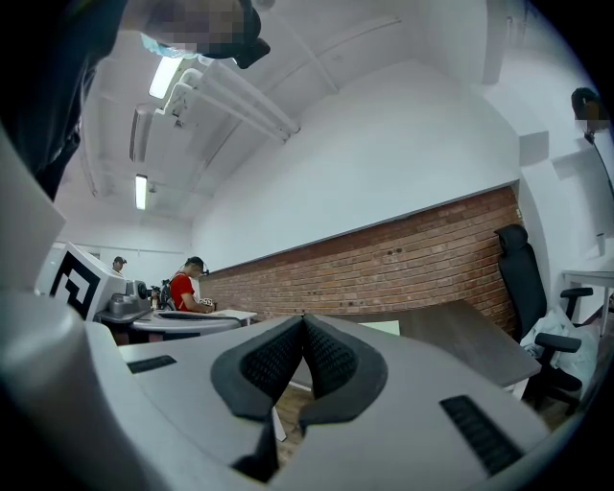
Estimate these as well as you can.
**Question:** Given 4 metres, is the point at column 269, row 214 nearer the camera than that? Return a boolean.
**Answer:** True

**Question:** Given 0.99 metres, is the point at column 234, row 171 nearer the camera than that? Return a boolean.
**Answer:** False

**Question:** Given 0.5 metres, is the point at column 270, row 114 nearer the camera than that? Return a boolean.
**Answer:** False

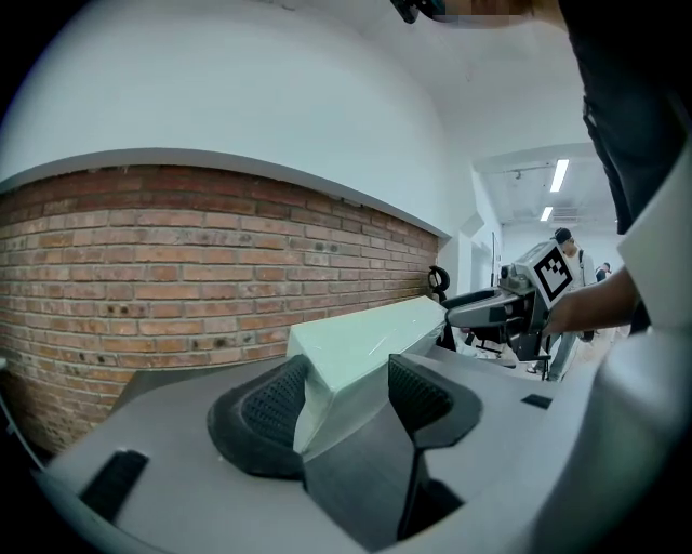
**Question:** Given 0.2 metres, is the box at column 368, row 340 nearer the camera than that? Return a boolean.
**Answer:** True

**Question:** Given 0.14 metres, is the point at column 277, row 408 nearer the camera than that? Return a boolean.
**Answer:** True

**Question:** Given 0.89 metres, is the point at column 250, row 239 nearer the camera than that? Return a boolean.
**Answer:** True

